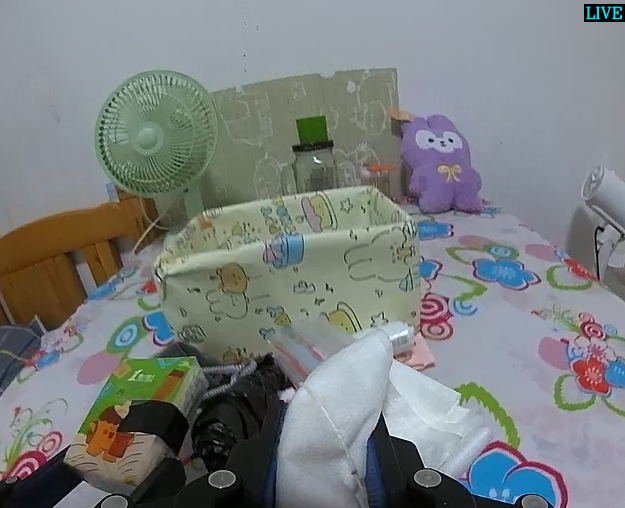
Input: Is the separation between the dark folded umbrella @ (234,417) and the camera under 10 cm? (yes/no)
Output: No
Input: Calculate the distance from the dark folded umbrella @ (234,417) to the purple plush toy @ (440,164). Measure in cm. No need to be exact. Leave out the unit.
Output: 56
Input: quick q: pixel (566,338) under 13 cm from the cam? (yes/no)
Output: No
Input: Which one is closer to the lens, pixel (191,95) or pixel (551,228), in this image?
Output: pixel (191,95)
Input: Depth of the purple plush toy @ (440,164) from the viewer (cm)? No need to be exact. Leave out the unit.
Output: 59
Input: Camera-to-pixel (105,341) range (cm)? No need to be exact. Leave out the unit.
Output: 34
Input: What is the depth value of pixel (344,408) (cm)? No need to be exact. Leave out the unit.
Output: 9
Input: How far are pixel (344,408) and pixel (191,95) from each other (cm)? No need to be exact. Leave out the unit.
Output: 53
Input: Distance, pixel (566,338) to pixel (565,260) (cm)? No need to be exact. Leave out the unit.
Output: 19
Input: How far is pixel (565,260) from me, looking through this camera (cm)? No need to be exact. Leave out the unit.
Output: 37
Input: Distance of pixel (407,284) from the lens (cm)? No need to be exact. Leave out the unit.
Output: 25
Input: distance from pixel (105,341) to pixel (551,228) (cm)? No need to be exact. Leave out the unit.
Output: 93
